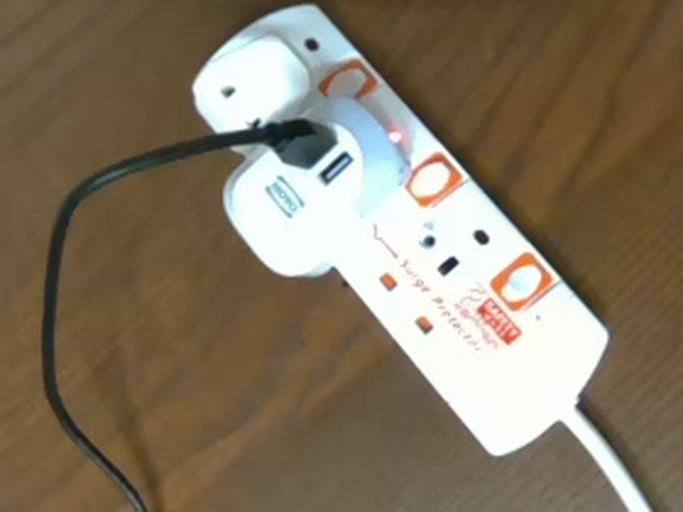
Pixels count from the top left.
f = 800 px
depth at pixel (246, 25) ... 37.5 centimetres
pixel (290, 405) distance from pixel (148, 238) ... 10.4 centimetres
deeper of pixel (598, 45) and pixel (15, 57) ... Pixel (15, 57)
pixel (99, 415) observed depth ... 37.8 centimetres
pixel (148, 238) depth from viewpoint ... 37.9 centimetres
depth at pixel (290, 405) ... 35.4 centimetres
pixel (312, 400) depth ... 35.2 centimetres
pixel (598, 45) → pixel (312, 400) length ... 19.7 centimetres
